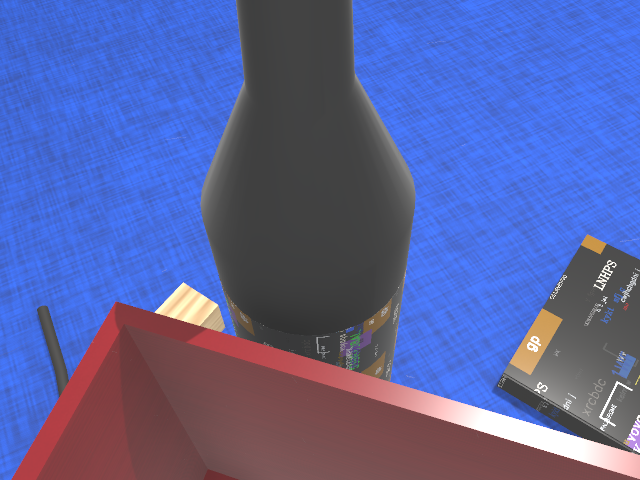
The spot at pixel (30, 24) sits 0.598m from the camera.
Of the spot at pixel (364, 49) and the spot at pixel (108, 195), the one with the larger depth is the spot at pixel (364, 49).
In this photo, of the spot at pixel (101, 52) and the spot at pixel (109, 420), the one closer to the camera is the spot at pixel (109, 420).
